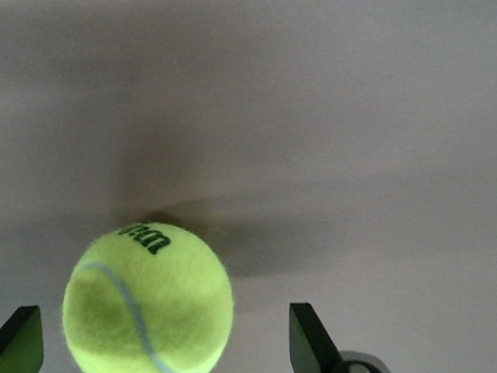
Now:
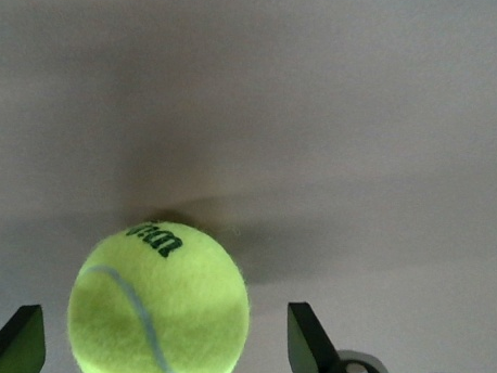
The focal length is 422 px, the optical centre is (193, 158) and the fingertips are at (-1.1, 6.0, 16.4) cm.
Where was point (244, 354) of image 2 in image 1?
[231, 347]
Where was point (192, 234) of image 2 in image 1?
[180, 234]
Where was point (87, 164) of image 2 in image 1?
[82, 168]
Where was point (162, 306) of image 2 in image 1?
[150, 299]
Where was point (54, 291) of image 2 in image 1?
[51, 289]
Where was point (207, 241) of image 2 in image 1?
[194, 240]
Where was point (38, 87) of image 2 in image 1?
[37, 96]
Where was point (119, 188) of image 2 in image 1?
[113, 190]
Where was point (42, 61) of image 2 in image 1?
[41, 72]
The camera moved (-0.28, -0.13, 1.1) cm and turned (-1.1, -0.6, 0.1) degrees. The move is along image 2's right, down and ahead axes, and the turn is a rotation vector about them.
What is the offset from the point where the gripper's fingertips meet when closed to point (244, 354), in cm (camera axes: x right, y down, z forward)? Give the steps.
Same point in image 1: (231, 347)
Lens distortion: small, but the point shifts too little to triangulate reliably
Estimated depth ≈ 20.1 cm
Right of the camera = (x − centre x) × depth ÷ focal length = (244 − 193) × 20.1 ÷ 422 = 2.4 cm
Down from the camera = (y − centre y) × depth ÷ focal length = (354 − 158) × 20.1 ÷ 422 = 9.3 cm
From the fingertips = (right, down, depth) − fingertips = (2.4, 9.3, 20.1) − (-1.1, 6.0, 16.4) = (3.5, 3.3, 3.7) cm
Between the fingers? no
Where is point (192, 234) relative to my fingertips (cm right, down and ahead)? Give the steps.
Same point in image 1: (180, 234)
Lens distortion: small
Without the rotation = (180, 234) rotated by (1.1, 0.6, -0.1) degrees = (185, 226)
Parallax in y = 226 − 234 = -8 px, too small to triangulate
Estimated depth ≈ 14.7 cm
Right of the camera = (x − centre x) × depth ÷ focal length = (192 − 193) × 14.7 ÷ 422 = 0.0 cm
Down from the camera = (y − centre y) × depth ÷ focal length = (234 − 158) × 14.7 ÷ 422 = 2.6 cm
From the fingertips = (right, down, depth) − fingertips = (0.0, 2.6, 14.7) − (-1.1, 6.0, 16.4) = (1.1, -3.4, -1.7) cm
Between the fingers? no
